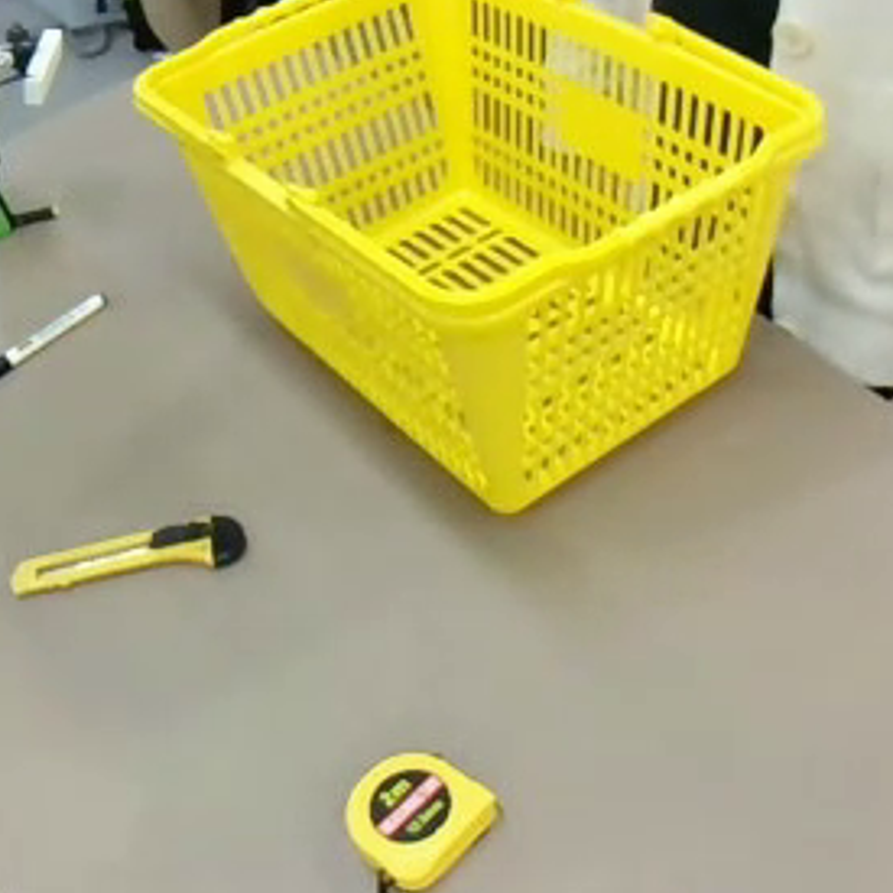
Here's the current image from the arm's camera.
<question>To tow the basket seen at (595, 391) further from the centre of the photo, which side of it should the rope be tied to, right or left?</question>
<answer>right</answer>
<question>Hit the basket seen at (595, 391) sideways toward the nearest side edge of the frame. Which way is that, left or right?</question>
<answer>right</answer>
